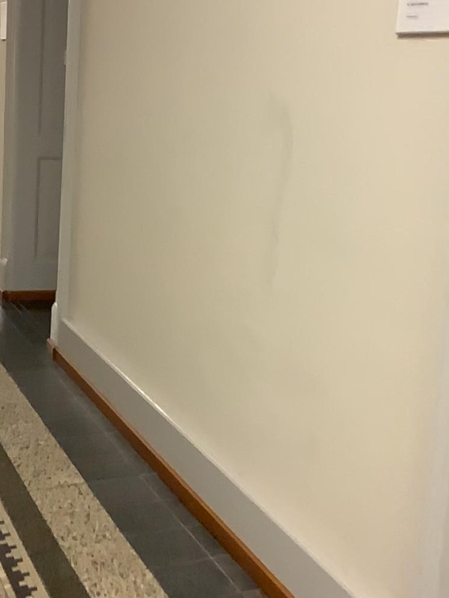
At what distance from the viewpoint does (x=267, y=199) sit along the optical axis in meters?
2.71

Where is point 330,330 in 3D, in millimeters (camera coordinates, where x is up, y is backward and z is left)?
(-78, -2432, -268)

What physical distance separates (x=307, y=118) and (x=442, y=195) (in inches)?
23.1

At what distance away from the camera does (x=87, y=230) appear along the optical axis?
424 centimetres

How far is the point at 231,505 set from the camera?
2.89m

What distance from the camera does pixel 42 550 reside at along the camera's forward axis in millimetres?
2841

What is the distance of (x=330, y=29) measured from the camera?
237cm

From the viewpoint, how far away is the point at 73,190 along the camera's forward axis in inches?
170

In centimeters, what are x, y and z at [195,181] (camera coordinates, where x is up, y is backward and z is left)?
(39, -316, 10)

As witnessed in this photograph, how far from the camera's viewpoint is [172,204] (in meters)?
3.34

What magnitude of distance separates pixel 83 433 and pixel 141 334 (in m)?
0.46

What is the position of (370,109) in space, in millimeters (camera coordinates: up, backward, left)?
(447, -2234, -345)

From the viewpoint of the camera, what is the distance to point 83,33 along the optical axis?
431 cm

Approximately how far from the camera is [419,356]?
2.13 m
